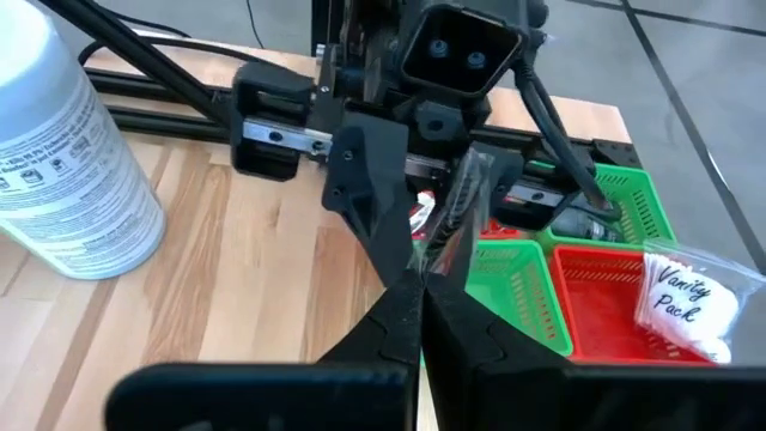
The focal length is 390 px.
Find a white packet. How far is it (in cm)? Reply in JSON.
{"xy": [698, 286], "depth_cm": 35.5}
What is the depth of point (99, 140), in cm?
26.8
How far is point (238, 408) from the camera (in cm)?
3.6
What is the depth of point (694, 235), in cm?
173.0
